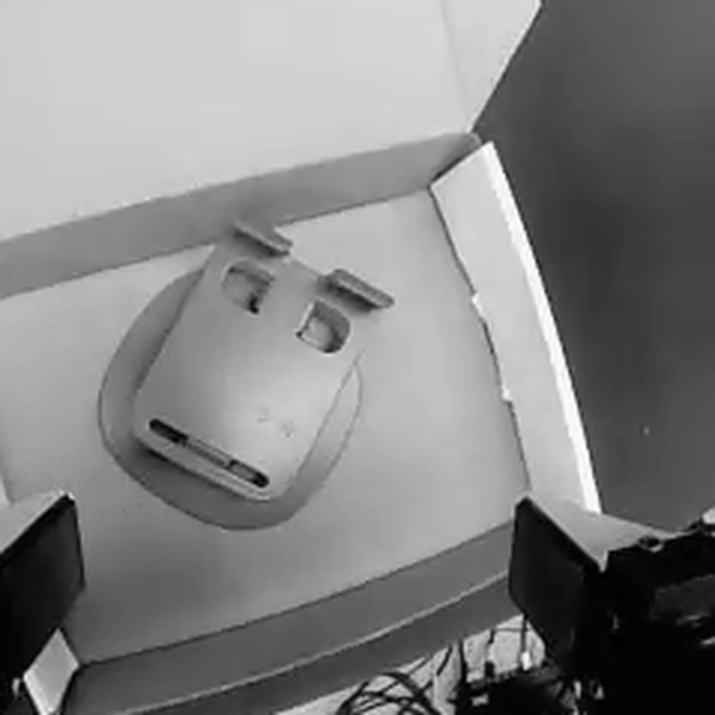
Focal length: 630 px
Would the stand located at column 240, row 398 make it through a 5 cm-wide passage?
No

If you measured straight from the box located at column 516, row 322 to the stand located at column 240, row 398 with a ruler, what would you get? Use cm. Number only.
9.7

